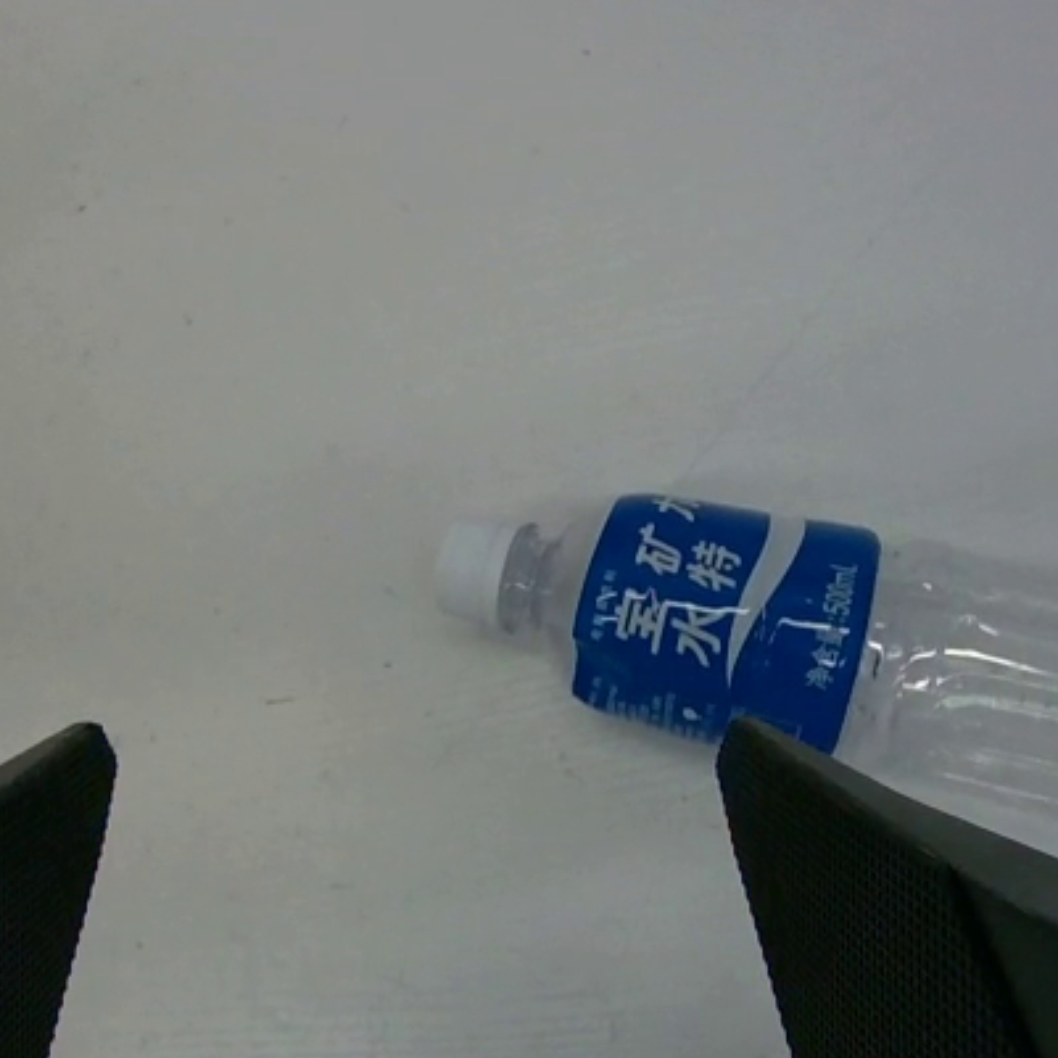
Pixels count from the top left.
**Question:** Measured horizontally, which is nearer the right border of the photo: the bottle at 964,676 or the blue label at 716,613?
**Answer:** the bottle

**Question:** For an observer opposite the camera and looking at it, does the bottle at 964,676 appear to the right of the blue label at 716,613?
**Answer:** no

